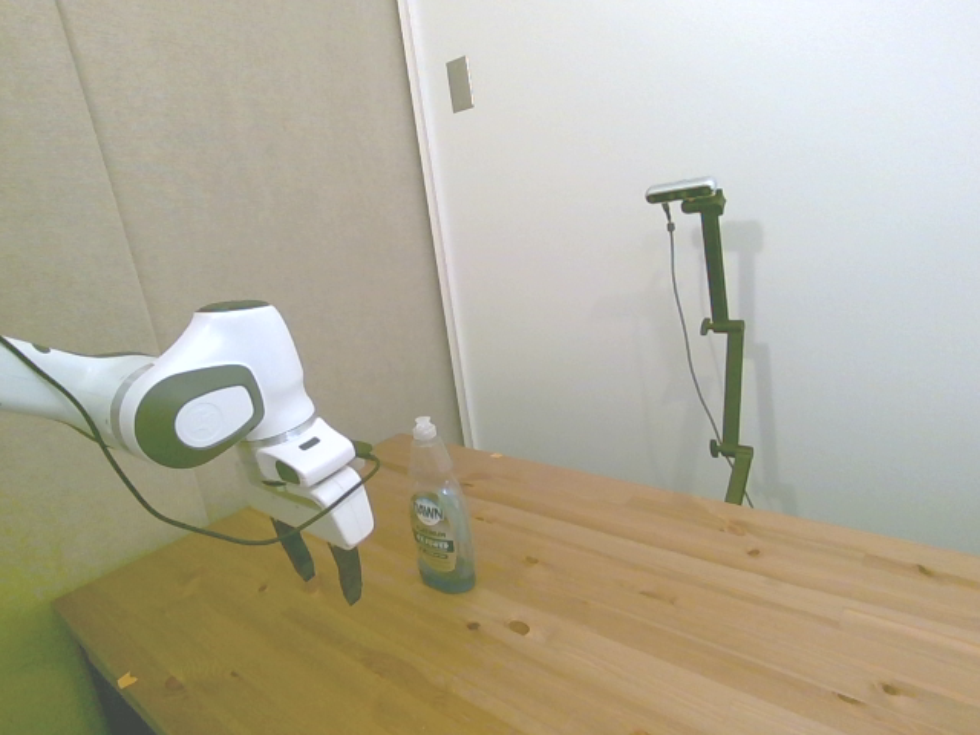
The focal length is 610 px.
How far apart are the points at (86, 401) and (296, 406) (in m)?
0.184
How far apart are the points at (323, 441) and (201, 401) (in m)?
0.130
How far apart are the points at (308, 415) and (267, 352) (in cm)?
8.1
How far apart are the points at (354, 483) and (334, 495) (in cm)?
2.5
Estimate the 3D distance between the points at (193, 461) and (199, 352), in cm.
9.5
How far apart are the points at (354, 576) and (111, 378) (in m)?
0.316
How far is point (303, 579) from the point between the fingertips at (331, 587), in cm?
4.1
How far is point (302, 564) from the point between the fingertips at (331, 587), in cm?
4.6
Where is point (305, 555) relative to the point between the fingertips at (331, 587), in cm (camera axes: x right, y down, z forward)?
-3.5, -3.3, 1.6
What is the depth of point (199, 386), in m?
0.515
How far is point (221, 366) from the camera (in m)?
0.539
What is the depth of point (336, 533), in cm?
60.6
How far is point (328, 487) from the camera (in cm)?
58.8
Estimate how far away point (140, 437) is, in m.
0.502
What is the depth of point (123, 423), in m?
0.515
